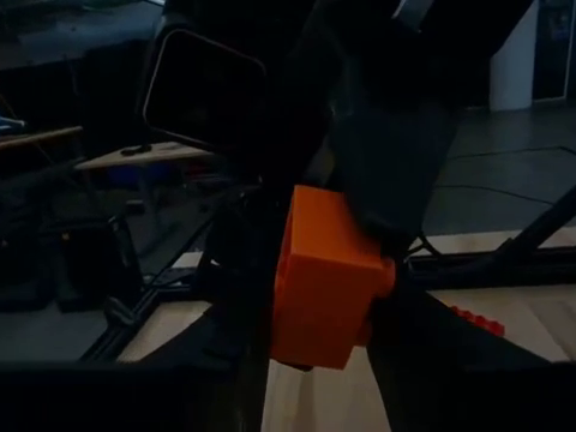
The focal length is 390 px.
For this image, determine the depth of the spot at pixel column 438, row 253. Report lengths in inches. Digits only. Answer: 23.7
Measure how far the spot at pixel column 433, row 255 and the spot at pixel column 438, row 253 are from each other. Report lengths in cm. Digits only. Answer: 0.8
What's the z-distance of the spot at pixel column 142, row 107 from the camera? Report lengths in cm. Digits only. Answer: 15.7
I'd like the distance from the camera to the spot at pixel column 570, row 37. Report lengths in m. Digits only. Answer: 4.955
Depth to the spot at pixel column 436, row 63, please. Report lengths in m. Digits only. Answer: 0.117
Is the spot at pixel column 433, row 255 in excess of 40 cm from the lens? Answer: yep
